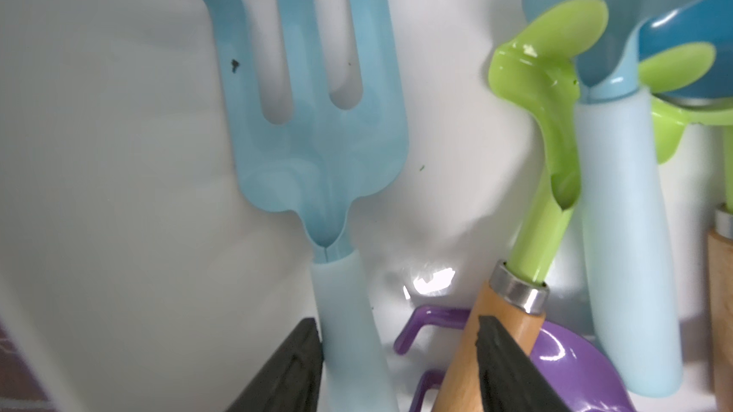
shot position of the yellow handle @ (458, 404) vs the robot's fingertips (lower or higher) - Lower.
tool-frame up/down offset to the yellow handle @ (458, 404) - 3.0cm down.
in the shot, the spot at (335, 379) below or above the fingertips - Below.
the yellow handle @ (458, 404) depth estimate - 10.4cm.
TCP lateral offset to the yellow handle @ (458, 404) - 2.1cm to the right.
